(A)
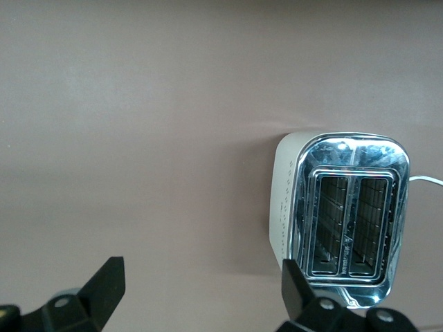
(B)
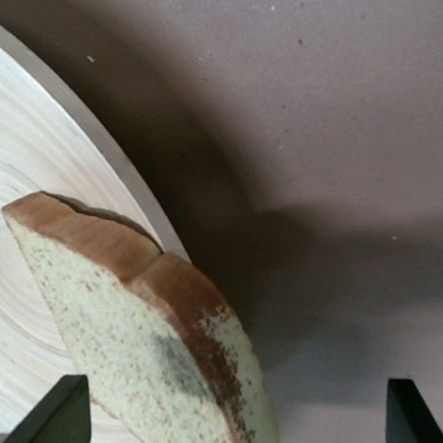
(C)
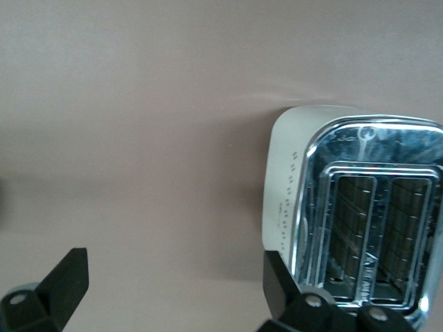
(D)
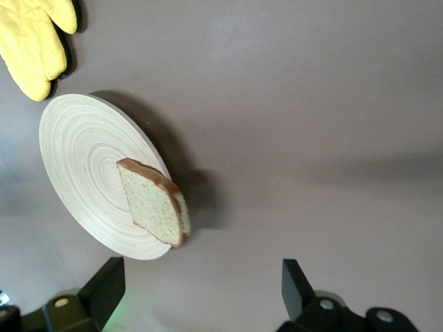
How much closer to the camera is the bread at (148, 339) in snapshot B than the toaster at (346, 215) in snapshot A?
19.3 cm
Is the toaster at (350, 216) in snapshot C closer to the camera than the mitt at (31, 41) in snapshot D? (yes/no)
Yes
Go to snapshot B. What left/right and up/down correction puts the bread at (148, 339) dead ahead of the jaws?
Left by 3.1 cm; up by 1.5 cm
